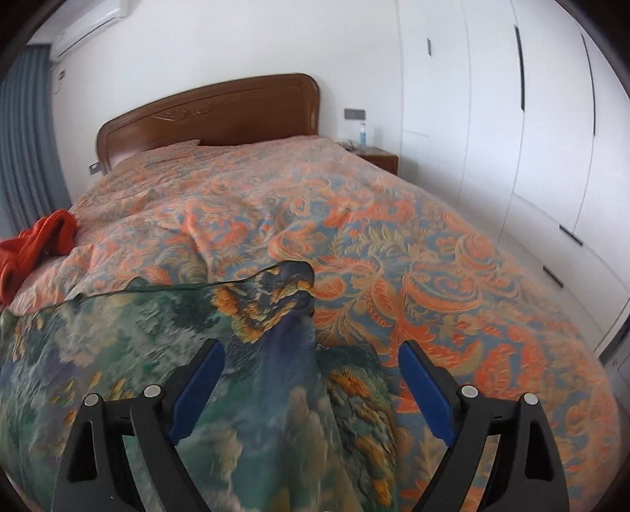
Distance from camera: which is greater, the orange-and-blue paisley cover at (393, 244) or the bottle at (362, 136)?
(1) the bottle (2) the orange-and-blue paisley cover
(1)
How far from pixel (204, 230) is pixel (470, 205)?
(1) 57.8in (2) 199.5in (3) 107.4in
(1)
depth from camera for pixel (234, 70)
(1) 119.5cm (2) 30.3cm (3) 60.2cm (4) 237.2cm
(1)
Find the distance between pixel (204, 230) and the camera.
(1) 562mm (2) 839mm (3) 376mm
(3)
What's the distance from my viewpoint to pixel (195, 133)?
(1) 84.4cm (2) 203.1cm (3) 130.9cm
(3)
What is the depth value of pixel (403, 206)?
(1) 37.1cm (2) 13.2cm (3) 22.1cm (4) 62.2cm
(1)
